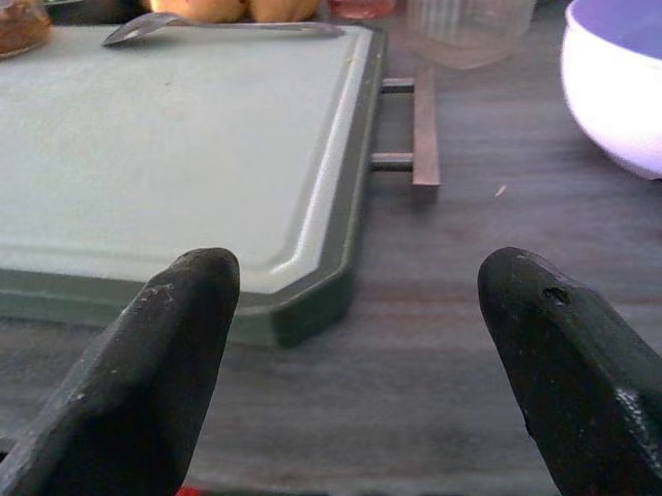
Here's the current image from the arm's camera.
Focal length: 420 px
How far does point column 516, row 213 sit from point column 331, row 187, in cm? The distance is about 8.1 centimetres.
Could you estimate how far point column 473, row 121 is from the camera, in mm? Estimated at 236 millimetres.
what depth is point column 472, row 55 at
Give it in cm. The depth is 29.0 centimetres.
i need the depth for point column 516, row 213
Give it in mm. It's roughly 181 millimetres from the lens.
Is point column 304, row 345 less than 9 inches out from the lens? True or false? true
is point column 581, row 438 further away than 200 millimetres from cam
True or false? false
